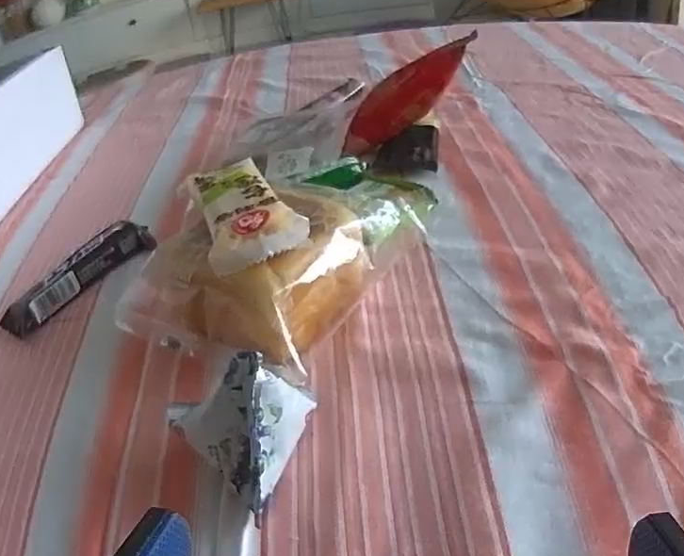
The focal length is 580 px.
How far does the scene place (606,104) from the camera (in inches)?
17.77

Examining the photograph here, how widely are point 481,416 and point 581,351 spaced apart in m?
0.06

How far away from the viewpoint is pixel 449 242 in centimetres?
31.2

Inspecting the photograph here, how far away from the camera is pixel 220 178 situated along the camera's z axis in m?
0.27

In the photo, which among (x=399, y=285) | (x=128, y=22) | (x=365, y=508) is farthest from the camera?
(x=128, y=22)

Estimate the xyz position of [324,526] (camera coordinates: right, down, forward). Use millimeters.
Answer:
(-7, 85, 188)

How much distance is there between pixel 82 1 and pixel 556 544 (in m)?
3.32

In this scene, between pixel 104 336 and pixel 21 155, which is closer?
pixel 104 336

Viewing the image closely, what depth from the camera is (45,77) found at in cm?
51.6

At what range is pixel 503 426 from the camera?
0.691ft

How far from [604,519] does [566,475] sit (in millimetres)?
23

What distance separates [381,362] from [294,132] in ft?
0.64

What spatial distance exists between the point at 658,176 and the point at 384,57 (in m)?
0.35

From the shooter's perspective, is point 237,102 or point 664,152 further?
point 237,102

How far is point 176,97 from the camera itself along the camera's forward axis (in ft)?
1.98

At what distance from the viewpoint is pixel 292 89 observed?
1.827ft

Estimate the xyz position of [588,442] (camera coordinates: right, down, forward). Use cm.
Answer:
(9.2, 6.0, 19.8)

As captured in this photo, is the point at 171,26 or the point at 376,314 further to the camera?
the point at 171,26

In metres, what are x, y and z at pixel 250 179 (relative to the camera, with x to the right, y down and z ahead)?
(-0.043, -0.046, 0.267)

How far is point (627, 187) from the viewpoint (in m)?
0.34

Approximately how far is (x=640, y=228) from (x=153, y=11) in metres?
2.93

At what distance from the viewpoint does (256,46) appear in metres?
2.76

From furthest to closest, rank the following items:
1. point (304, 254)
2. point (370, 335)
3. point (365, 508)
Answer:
point (370, 335), point (304, 254), point (365, 508)
